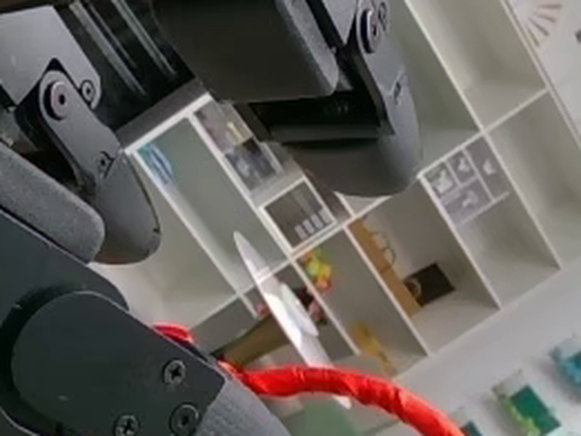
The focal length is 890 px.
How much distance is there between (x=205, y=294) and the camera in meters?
3.686

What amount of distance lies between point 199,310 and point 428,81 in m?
1.351

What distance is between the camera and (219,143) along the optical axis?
351.6 centimetres

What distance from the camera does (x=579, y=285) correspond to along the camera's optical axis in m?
3.687

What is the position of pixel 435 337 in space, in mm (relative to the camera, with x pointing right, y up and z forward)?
(627, -518, 3922)

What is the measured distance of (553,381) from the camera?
132.32 inches

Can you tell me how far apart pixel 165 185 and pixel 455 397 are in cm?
142.4

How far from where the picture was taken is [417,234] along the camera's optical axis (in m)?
3.977

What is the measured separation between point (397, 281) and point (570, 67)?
3.867 ft

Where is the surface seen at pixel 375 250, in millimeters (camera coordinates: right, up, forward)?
(365, -139, 3911)

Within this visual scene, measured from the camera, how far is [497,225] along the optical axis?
156.01 inches

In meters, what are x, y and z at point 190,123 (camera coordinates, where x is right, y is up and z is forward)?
(-0.400, 0.376, 3.473)

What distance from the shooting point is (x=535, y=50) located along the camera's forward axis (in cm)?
348.6

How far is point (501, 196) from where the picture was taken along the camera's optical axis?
3889 millimetres

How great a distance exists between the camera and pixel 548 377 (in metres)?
3.388
